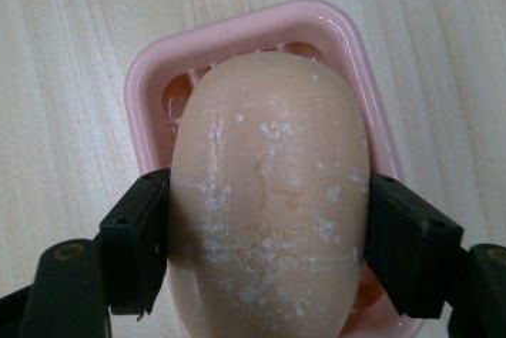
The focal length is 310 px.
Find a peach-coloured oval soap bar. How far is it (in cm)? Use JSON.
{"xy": [268, 206], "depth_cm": 7.1}
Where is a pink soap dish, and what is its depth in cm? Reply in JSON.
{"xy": [304, 27], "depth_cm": 10.6}
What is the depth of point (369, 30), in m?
0.135
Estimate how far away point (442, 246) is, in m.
0.063
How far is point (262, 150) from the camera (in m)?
0.073
